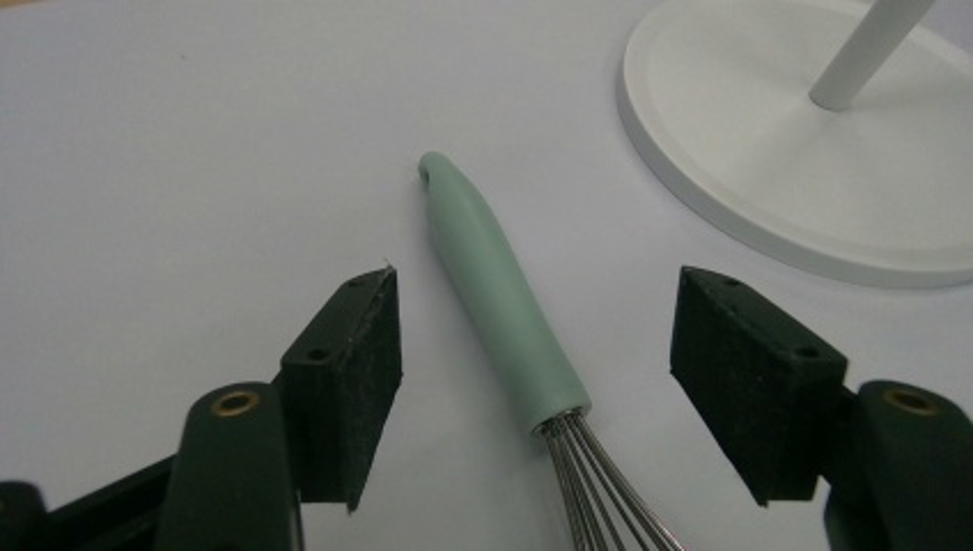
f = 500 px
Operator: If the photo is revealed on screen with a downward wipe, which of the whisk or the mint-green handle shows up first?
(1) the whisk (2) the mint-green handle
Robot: (2) the mint-green handle
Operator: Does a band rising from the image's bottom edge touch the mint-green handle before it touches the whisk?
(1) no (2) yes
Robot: (1) no
